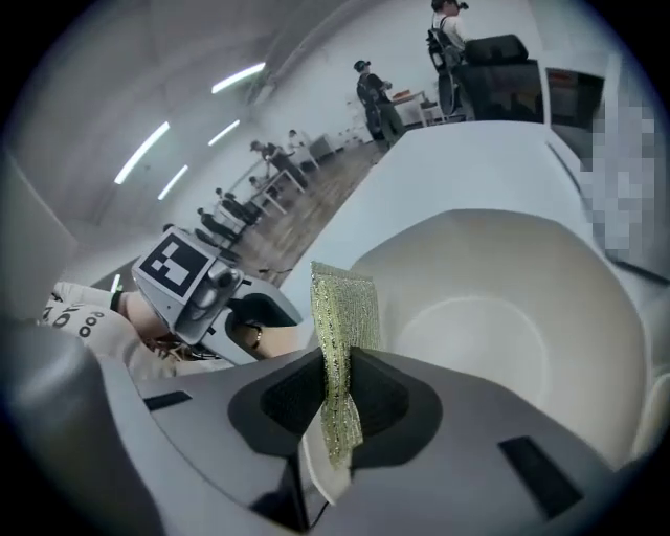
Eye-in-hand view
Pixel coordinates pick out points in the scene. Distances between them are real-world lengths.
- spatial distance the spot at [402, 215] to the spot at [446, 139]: 42.3 cm
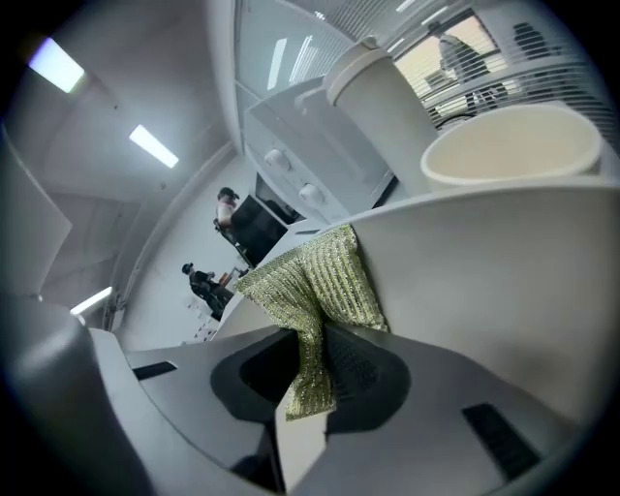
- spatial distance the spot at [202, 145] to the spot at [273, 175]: 368.0 cm
